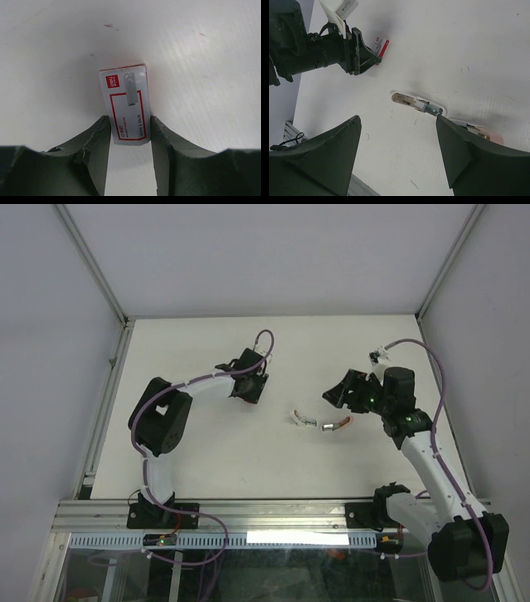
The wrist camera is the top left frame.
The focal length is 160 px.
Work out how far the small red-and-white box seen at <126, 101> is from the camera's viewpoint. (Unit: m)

0.128

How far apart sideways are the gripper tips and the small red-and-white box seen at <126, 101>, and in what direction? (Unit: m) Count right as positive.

-0.003

